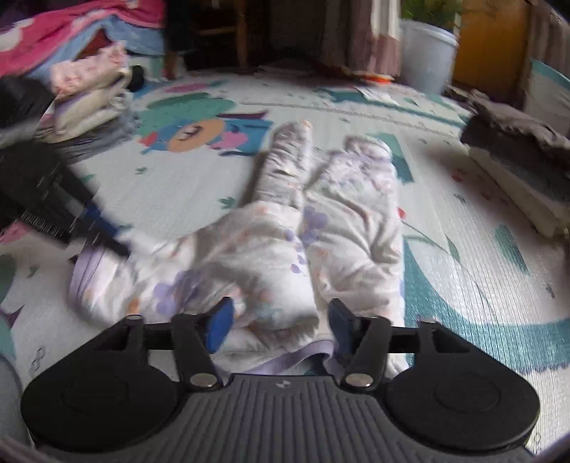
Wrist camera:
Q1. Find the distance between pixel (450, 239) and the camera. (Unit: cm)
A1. 29.2

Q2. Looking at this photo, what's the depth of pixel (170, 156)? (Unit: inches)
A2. 16.9

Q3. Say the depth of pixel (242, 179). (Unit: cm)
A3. 36.9

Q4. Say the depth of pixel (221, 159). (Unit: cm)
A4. 41.5

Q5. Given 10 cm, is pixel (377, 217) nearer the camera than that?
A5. nope

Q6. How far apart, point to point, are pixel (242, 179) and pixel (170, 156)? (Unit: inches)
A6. 6.6

